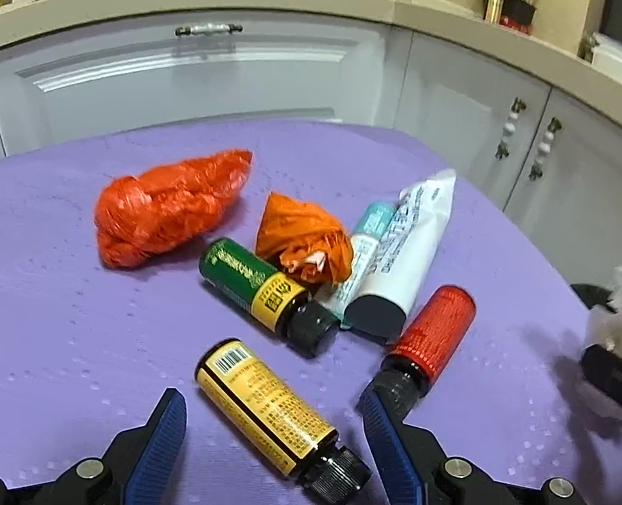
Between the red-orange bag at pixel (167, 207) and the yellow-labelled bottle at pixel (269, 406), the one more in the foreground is the yellow-labelled bottle.
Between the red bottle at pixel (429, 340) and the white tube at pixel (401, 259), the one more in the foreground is the red bottle.
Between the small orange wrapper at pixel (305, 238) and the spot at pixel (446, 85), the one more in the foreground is the small orange wrapper at pixel (305, 238).
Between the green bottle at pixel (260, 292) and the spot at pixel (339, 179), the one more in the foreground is the green bottle at pixel (260, 292).
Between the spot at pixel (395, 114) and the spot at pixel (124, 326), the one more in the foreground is the spot at pixel (124, 326).
